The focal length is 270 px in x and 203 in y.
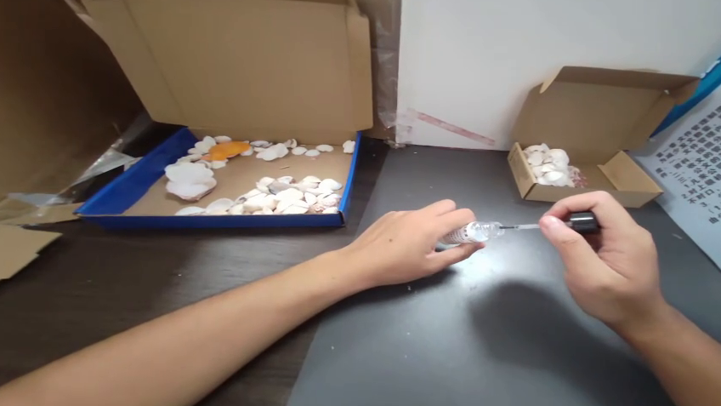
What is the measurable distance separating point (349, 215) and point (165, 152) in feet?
1.004

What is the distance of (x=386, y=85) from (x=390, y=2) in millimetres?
113

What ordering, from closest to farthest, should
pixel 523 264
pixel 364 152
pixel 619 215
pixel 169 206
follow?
pixel 619 215, pixel 523 264, pixel 169 206, pixel 364 152

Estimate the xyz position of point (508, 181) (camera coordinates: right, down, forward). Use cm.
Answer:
(22.2, -4.2, 36.7)

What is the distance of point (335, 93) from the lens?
389mm

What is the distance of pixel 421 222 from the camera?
0.768 ft

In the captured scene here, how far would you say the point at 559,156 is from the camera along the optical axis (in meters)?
0.293

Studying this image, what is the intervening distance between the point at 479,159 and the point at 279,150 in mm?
321

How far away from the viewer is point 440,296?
260mm

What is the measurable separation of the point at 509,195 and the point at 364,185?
8.13 inches

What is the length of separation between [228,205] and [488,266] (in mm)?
315

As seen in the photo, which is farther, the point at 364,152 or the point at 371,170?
the point at 364,152

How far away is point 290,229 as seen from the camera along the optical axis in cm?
34.0

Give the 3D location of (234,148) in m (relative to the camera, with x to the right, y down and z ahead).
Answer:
(-0.186, -0.111, 0.448)

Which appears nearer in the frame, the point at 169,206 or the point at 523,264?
the point at 523,264

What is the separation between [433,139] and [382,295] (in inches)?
12.40

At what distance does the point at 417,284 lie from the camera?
10.69 inches

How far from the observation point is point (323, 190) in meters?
0.365

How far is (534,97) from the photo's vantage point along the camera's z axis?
1.022 feet

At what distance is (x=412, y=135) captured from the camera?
1.386 ft

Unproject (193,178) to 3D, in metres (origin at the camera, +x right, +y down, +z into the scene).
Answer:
(-0.214, -0.046, 0.405)

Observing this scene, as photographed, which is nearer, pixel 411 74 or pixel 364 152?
pixel 411 74

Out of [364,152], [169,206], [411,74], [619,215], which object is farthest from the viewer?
[364,152]
